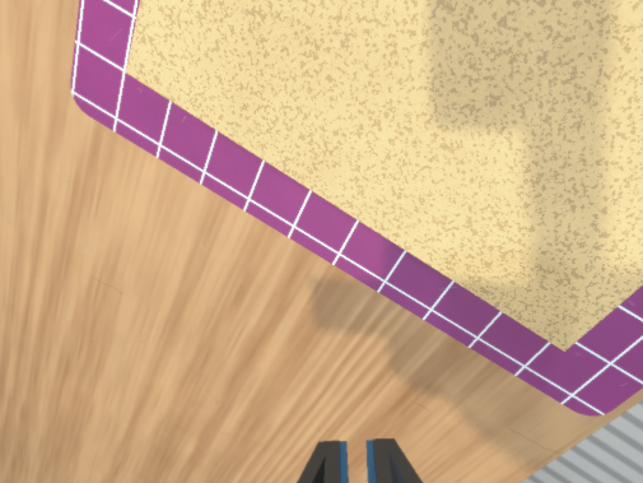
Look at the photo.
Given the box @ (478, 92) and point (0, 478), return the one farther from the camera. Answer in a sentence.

Point (0, 478) is more distant.

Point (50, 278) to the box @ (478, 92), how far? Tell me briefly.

approx 287 mm

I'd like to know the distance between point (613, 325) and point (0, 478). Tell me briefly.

Close to 561 mm.

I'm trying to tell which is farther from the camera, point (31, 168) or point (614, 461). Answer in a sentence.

Point (614, 461), it's more distant.

